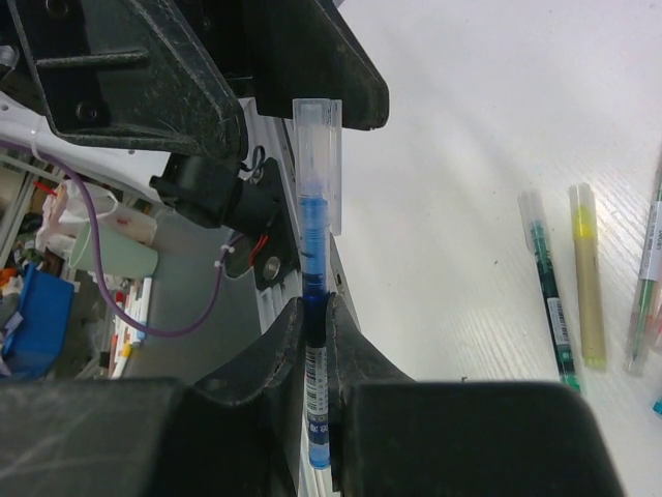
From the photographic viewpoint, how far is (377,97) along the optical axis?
0.408 feet

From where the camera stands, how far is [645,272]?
0.746 ft

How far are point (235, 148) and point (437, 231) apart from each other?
0.28 meters

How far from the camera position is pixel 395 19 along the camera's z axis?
499 mm

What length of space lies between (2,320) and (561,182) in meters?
1.74

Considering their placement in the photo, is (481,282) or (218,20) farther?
(481,282)

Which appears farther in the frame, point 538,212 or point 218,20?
point 538,212

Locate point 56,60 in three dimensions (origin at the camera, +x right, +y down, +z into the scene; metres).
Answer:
(-0.085, -0.059, 0.124)

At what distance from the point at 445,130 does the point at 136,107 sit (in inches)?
12.32

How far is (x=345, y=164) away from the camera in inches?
18.41

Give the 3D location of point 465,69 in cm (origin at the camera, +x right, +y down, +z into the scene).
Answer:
(12.7, -17.3, 38.8)

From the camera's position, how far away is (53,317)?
5.208 feet

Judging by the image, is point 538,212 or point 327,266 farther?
point 538,212

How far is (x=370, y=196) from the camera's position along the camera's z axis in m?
0.42

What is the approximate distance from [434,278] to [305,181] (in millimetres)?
230

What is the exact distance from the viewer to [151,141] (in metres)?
0.12

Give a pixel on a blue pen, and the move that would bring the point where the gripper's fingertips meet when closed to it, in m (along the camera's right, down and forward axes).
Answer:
(316, 259), offset (0.000, -0.016, -0.015)

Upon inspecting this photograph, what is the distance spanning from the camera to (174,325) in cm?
62.4
